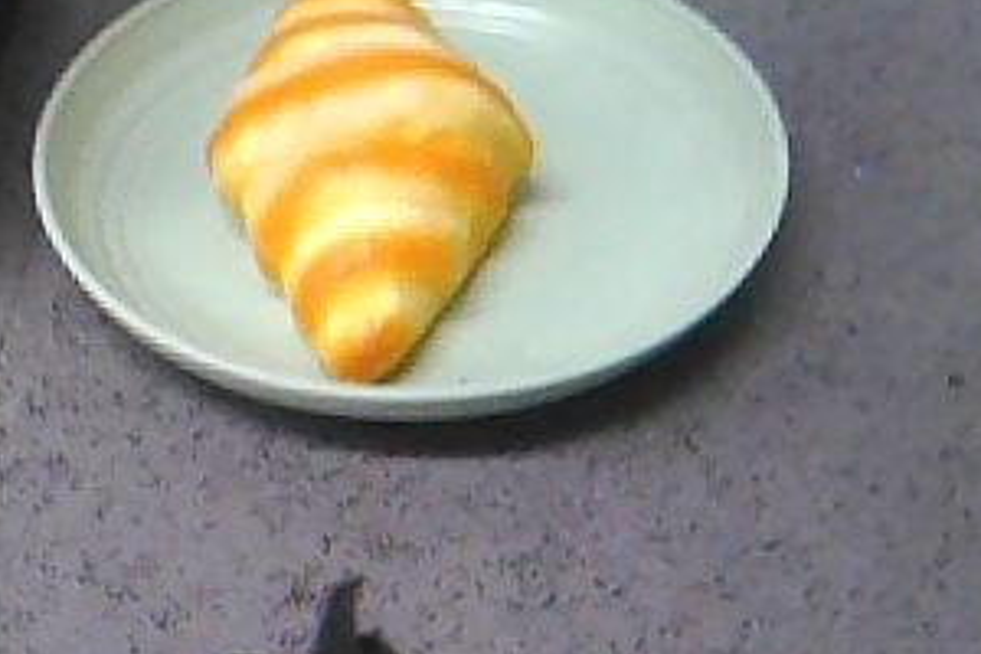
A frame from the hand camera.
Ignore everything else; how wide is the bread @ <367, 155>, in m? 0.073 m
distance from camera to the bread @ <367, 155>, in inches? 15.4 in
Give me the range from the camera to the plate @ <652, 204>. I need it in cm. 42.8 cm
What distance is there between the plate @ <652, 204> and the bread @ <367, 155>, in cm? 8.6 cm
